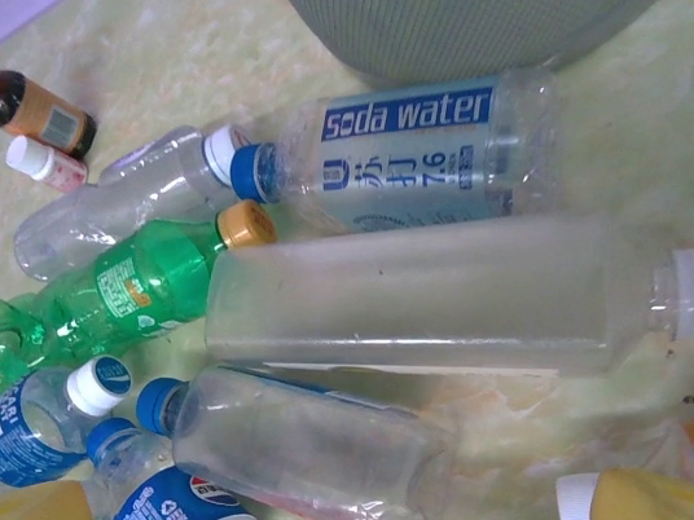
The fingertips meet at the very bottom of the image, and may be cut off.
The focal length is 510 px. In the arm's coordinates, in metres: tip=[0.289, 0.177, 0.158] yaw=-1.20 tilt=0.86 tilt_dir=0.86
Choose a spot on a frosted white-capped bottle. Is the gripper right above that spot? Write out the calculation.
Frosted white-capped bottle: at (430, 296)
Spot straight below the gripper: (505, 474)
Offset right in the picture ≈ -0.007 m
Offset up in the picture ≈ 0.065 m
Picture right, in the arm's axes = (cos(yaw), sin(yaw)) = (cos(-1.20), sin(-1.20)) = (0.362, -0.932)
Picture up, in the arm's axes = (-sin(yaw), cos(yaw)) = (0.932, 0.362)
Move = offset right * picture right + offset up * picture up = -0.007 * (0.362, -0.932) + 0.065 * (0.932, 0.362) = (0.058, 0.030) m
Target = tip + move = (0.289, 0.177) + (0.058, 0.030) = (0.347, 0.207) m
Distance to move = sqrt(0.058^2 + 0.030^2) = 0.065 m
Lined up (within 0.02 m)? 0.065 >= 0.02, so no
